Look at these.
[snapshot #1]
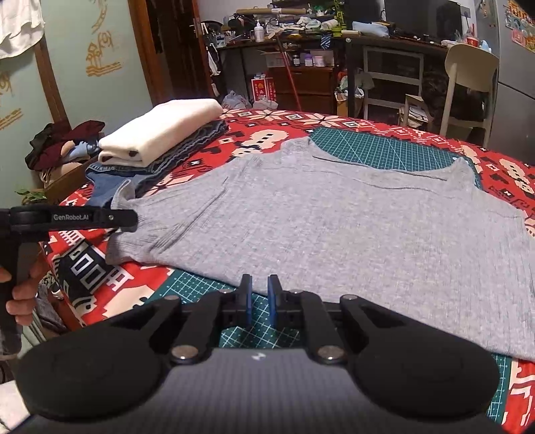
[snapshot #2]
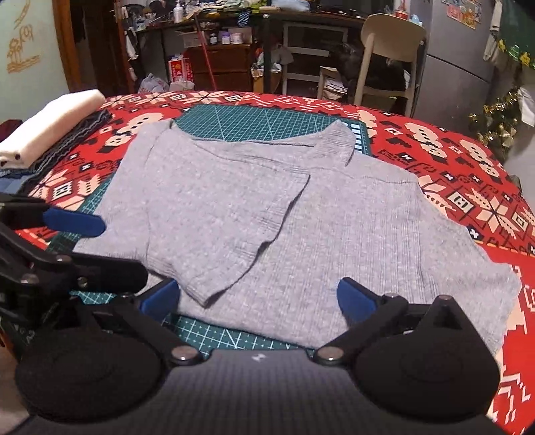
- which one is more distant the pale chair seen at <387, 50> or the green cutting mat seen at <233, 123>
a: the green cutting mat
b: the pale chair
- b
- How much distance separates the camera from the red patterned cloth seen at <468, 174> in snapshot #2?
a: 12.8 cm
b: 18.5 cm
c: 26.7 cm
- c
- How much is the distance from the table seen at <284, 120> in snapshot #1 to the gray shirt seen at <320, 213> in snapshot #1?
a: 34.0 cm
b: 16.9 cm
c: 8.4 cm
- a
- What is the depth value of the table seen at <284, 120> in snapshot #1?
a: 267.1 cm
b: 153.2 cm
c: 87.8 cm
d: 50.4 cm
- d
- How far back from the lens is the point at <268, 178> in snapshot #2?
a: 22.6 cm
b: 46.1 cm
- a
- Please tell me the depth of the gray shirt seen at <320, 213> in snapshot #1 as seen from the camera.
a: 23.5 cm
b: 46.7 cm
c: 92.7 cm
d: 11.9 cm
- a
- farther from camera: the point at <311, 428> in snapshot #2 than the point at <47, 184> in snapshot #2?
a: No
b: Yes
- a
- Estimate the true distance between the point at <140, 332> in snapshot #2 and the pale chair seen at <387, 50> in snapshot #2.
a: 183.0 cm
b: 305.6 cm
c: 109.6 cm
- c
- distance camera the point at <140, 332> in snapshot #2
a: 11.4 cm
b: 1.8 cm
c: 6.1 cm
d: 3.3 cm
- c
